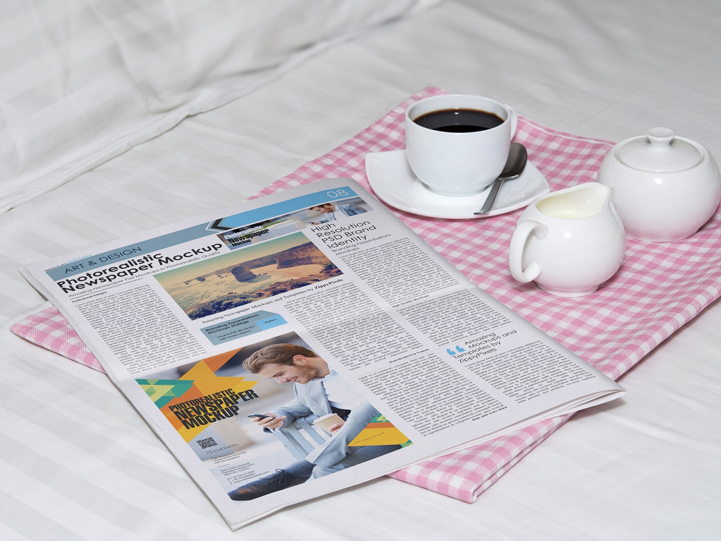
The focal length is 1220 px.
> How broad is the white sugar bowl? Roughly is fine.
about 0.09 metres
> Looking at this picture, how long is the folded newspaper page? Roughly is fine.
about 0.42 metres
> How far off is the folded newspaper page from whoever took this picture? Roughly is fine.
about 0.85 metres
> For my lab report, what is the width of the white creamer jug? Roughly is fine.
about 0.09 metres
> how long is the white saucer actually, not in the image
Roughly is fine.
about 0.15 metres
